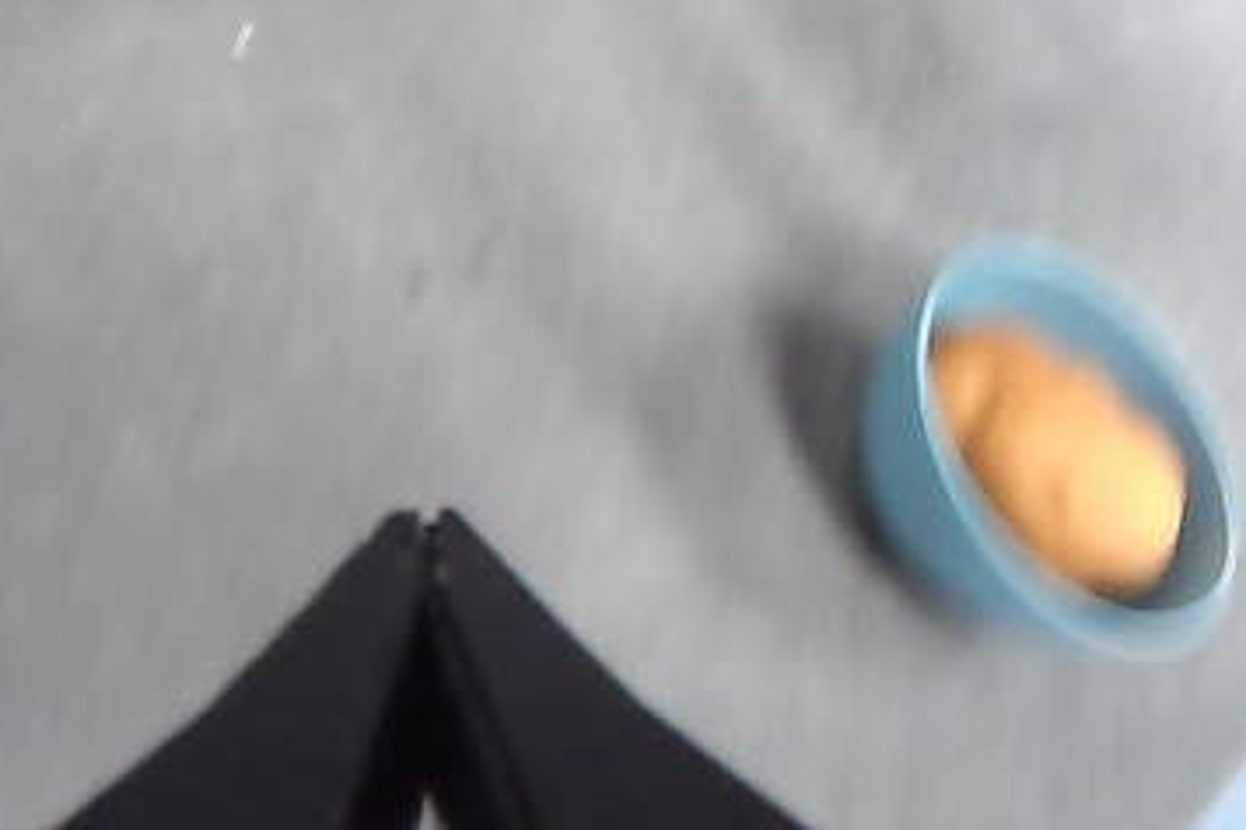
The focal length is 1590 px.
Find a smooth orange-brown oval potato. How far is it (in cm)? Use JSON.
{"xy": [1076, 467], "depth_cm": 46.2}
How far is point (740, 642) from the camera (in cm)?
44.7
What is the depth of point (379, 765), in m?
0.098
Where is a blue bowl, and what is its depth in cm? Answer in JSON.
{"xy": [943, 530], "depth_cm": 44.7}
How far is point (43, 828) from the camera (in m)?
0.339
